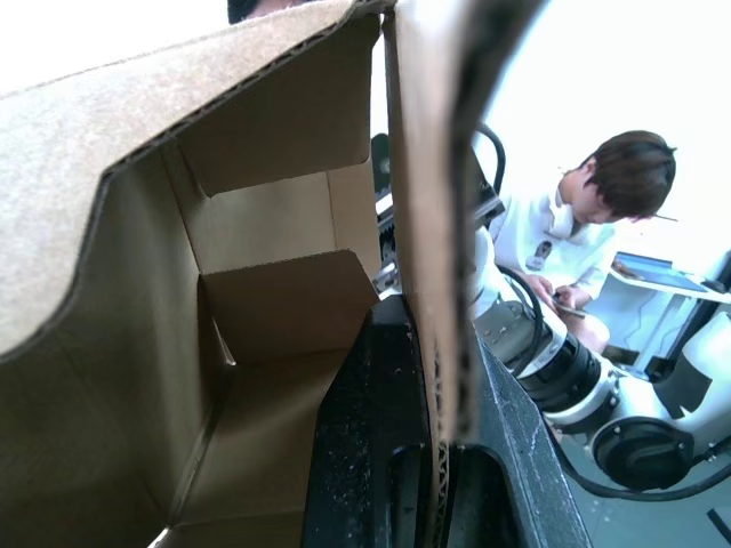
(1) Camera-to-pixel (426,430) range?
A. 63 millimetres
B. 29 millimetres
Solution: A.
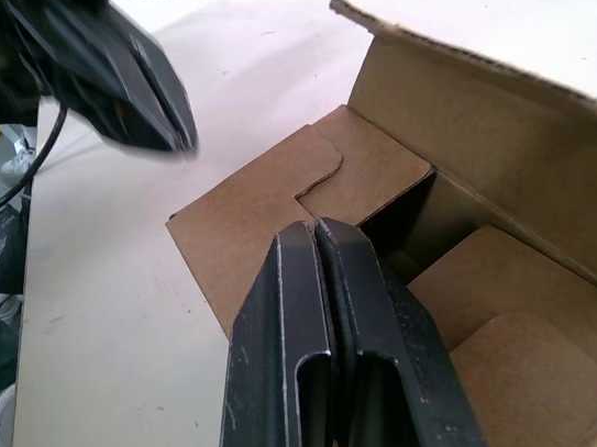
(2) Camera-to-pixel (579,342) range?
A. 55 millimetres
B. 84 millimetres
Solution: B.
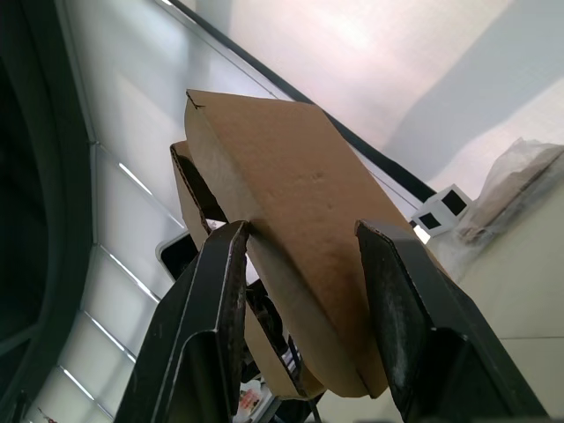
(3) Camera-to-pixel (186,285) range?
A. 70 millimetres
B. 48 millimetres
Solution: A.
